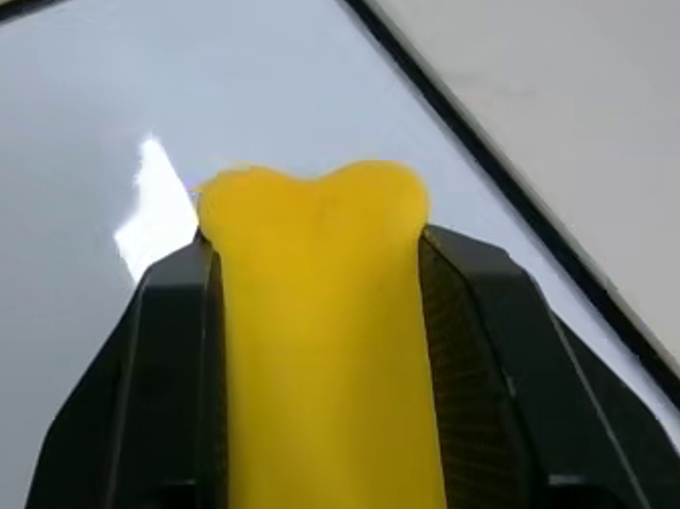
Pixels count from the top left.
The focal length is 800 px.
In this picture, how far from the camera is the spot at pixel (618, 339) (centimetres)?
13.7
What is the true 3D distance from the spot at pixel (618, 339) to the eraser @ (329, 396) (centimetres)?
6.6
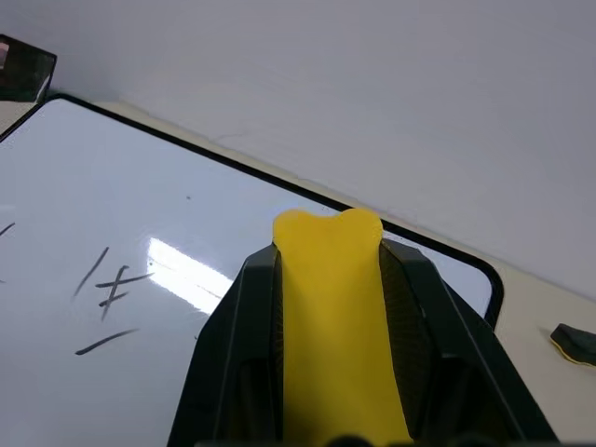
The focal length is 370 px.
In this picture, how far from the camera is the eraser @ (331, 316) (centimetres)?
9.1
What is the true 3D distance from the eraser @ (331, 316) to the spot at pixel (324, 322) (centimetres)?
0.2
